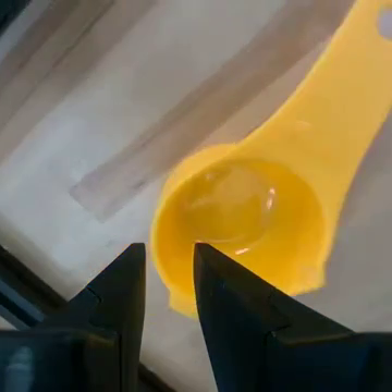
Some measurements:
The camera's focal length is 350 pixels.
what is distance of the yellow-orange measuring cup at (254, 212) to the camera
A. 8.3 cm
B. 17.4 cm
B
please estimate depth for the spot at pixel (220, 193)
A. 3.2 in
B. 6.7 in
B
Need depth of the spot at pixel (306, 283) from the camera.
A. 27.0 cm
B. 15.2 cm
B
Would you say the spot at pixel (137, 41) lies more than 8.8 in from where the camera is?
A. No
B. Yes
A
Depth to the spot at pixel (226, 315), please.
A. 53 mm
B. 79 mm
B
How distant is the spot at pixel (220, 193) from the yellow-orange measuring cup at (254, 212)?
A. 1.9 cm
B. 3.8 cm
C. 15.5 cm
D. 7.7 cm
A
